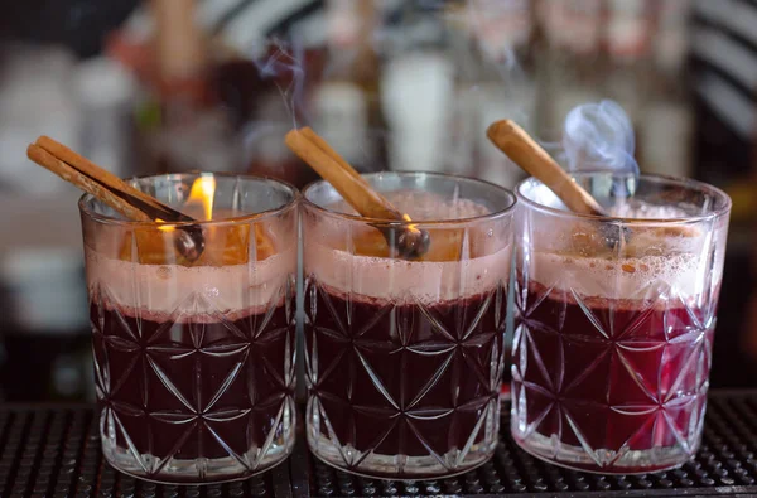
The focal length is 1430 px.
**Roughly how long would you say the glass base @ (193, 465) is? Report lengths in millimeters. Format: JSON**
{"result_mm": 69}

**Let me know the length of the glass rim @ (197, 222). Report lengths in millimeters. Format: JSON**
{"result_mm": 85}

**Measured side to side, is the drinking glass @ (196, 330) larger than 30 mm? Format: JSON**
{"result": true}

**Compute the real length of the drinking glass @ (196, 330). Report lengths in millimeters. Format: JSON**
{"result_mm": 118}

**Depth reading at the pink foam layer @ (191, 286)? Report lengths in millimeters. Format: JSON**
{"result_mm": 531}

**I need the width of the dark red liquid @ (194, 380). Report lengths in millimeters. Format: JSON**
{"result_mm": 76}

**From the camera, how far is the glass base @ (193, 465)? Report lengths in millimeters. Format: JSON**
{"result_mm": 554}

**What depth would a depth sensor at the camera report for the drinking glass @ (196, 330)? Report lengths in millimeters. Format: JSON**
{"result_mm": 537}

